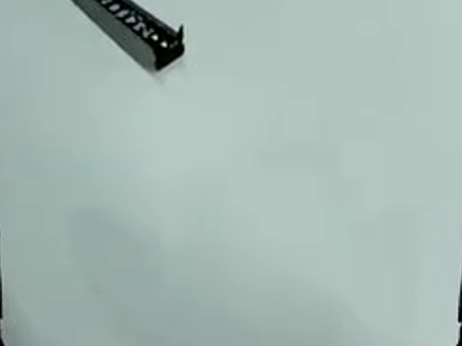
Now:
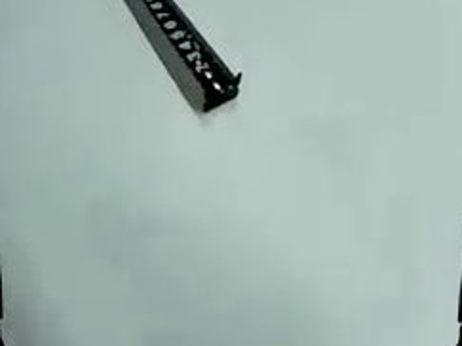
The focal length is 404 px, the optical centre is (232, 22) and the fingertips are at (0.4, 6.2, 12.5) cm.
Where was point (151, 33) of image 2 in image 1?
[99, 18]
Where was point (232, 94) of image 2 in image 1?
[180, 50]
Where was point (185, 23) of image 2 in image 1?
[127, 3]
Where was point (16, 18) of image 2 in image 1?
out of view
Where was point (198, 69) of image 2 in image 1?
[145, 35]
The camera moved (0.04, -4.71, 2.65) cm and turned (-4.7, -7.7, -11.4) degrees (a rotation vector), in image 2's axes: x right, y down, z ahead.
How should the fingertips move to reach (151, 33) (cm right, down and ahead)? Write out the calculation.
Match in image 1: (99, 18)
Lens distortion: small
Without the rotation = (99, 18) rotated by (4.7, 7.7, 11.4) degrees = (163, -35)
Disparity in y = -35 - 33 = -68 px
Pixels from centre = -35 - 22 = -57 px
Depth = (focal length · move down - pixels from centre · move ahead) / disparity = (404 · (-4.71) - (-57) · 2.65) / (-68) = (-1902.84 - (-151.05)) / (-68) = -1751.79 / (-68) = 25.8 cm
Right of the camera = (x - centre x) · depth / focal length = (151 - 232) · 25.8 / 404 = -5.2 cm
Down from the camera = (y - centre y) · depth / focal length = (33 - 22) · 25.8 / 404 = 0.7 cm
From the fingertips = (right, down, depth) - fingertips = (-5.2, 0.7, 25.8) - (0.4, 6.2, 12.5) = (-5.6, -5.5, 13.3) cm
Between the fingers? no
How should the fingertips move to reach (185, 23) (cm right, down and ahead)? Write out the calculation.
Match in image 1: (127, 3)
Lens distortion: small
Without the rotation = (127, 3) rotated by (4.7, 7.7, 11.4) degrees = (191, -44)
Disparity in y = -44 - 23 = -67 px
Pixels from centre = -44 - 22 = -66 px
Depth = (focal length · move down - pixels from centre · move ahead) / disparity = (404 · (-4.71) - (-66) · 2.65) / (-67) = (-1902.84 - (-174.9)) / (-67) = -1727.94 / (-67) = 25.8 cm
Right of the camera = (x - centre x) · depth / focal length = (185 - 232) · 25.8 / 404 = -3.0 cm
Down from the camera = (y - centre y) · depth / focal length = (23 - 22) · 25.8 / 404 = 0.1 cm
From the fingertips = (right, down, depth) - fingertips = (-3.0, 0.1, 25.8) - (0.4, 6.2, 12.5) = (-3.4, -6.1, 13.3) cm
Between the fingers? no
